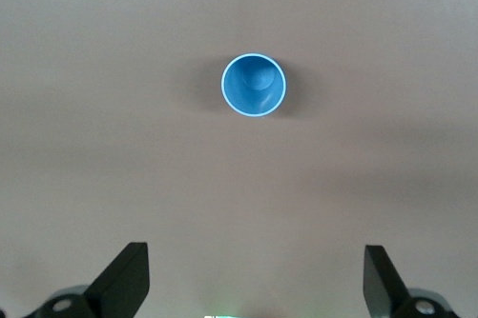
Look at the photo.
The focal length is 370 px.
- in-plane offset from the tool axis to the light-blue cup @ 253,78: left by 3.1 centimeters, up by 7.4 centimeters
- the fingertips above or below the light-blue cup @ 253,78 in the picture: below
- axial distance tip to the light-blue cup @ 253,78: 40.0 centimeters
